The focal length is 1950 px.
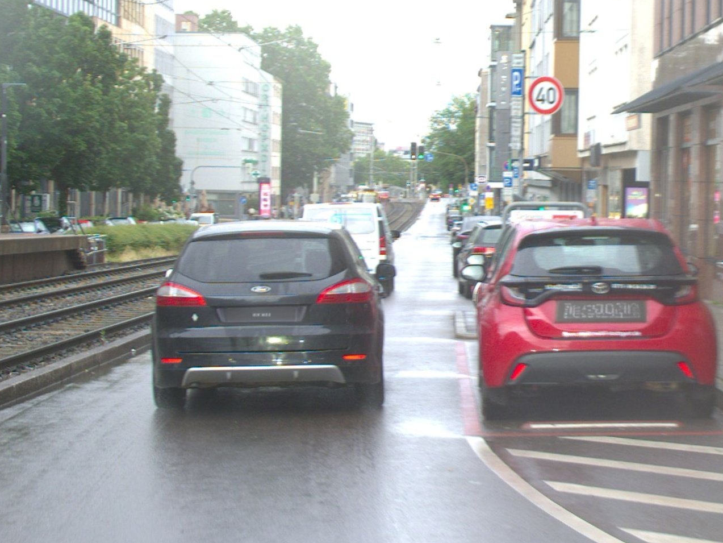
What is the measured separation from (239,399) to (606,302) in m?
2.91

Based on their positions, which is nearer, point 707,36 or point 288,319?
point 288,319

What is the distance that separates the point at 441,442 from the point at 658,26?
32883 millimetres

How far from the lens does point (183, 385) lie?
1416 cm

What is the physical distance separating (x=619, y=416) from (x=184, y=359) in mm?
3168

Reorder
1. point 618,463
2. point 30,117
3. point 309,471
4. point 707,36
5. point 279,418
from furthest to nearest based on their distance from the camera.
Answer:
1. point 30,117
2. point 707,36
3. point 279,418
4. point 618,463
5. point 309,471

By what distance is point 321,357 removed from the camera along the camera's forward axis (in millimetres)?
14062

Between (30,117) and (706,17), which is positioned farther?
(30,117)

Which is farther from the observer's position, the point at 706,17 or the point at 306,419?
the point at 706,17

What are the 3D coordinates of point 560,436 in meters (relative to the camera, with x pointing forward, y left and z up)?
(13.64, -1.39, -1.15)

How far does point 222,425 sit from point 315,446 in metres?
0.79

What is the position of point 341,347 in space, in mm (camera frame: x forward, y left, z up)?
(14045, 145, -539)

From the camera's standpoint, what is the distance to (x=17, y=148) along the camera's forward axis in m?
77.5

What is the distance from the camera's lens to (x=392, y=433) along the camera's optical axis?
45.4 ft

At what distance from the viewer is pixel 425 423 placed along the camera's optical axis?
47.9 ft

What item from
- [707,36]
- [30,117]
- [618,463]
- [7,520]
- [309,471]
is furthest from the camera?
[30,117]

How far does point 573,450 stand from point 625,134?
3964 centimetres

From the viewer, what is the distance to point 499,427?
46.5 ft

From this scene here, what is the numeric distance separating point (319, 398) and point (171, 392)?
1.28 meters

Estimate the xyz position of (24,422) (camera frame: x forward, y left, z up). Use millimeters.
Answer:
(15047, 2582, -1147)

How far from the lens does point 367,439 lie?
13862 mm

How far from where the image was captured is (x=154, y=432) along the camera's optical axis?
14002 millimetres

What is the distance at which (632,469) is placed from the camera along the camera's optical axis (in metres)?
13.9
